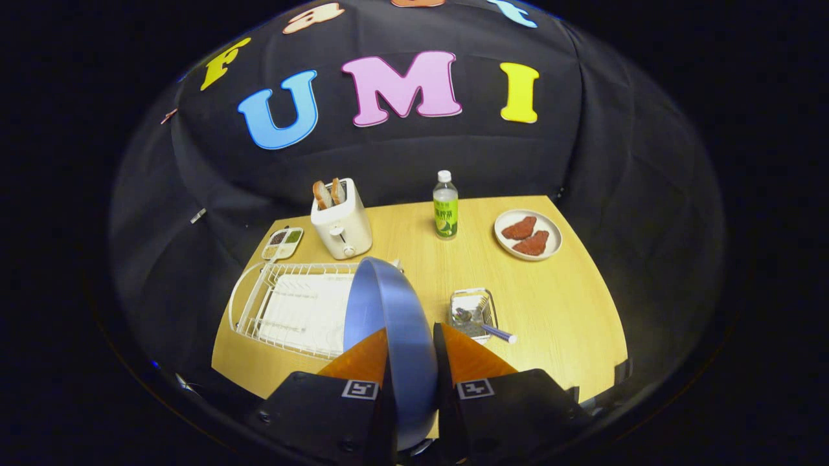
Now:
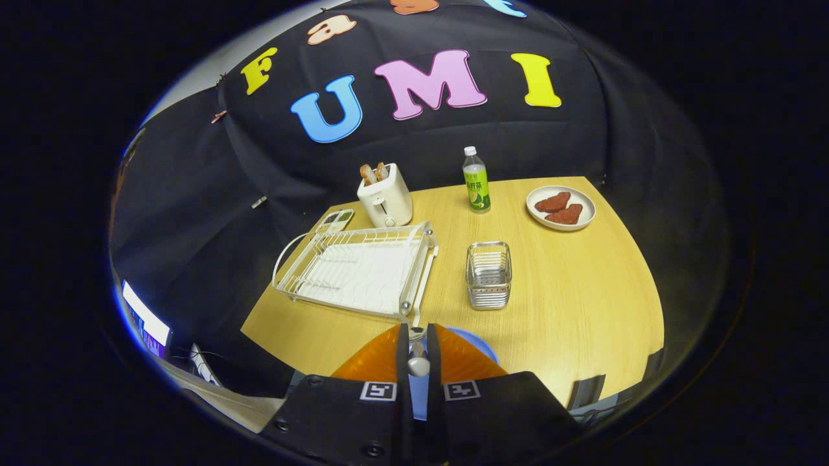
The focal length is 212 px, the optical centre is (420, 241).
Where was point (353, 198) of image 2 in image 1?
[302, 214]
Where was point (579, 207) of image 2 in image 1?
[545, 234]
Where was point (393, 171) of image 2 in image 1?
[351, 192]
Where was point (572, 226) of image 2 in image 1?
[540, 257]
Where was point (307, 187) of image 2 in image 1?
[249, 198]
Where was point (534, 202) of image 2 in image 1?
[501, 229]
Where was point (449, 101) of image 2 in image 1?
[420, 109]
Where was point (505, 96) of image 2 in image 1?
[481, 107]
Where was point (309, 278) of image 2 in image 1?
[267, 317]
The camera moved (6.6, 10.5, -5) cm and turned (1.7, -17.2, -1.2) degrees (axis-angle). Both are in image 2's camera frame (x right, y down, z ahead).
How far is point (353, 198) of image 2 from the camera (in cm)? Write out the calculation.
In image 1: (302, 214)
Lens distortion: too large to triangulate
Estimated depth ≈ 94.9 cm
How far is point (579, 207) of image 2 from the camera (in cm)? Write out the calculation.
In image 1: (545, 234)
Lens distortion: too large to triangulate
Estimated depth ≈ 43.9 cm
